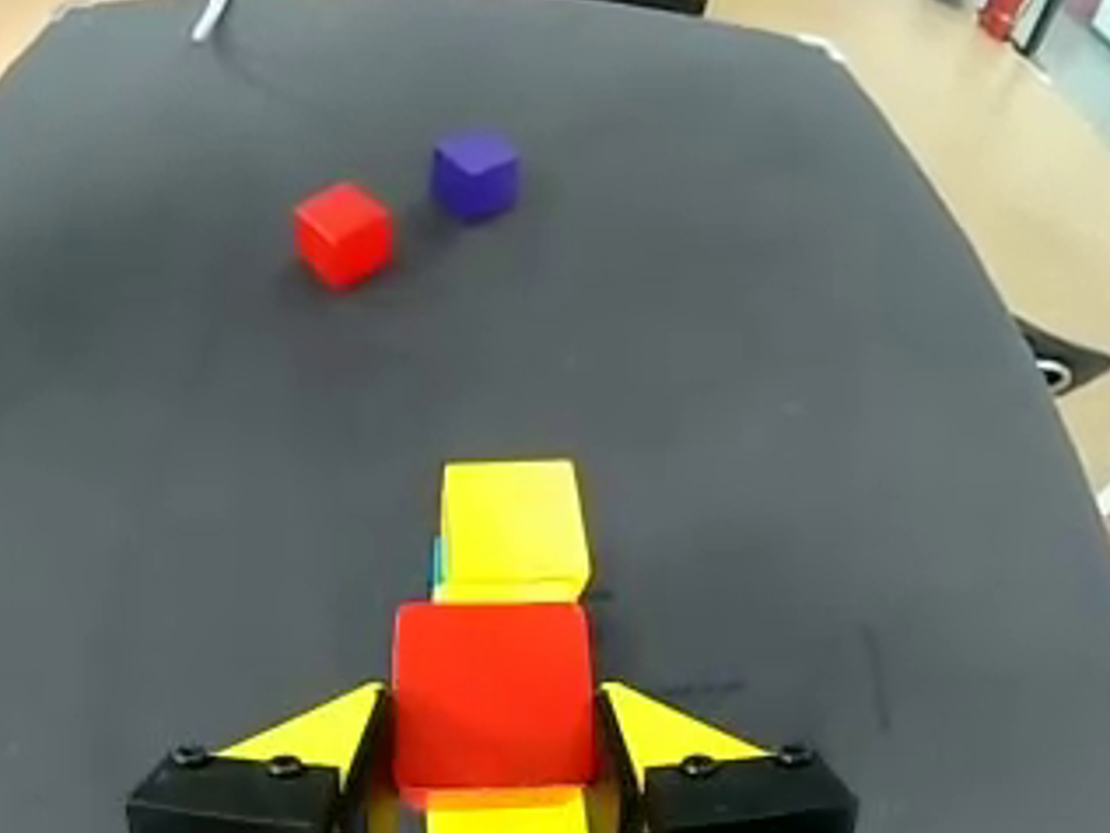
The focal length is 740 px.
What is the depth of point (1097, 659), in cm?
24.3
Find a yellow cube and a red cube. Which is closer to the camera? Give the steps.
Yellow cube: at (516, 547), depth ≈ 15.8 cm
Red cube: at (344, 232), depth ≈ 29.8 cm
Compare the depths: 15.8 < 29.8
Answer: yellow cube
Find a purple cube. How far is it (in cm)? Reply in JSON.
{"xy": [477, 169], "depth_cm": 33.3}
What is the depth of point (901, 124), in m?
2.056
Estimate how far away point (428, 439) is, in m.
0.275
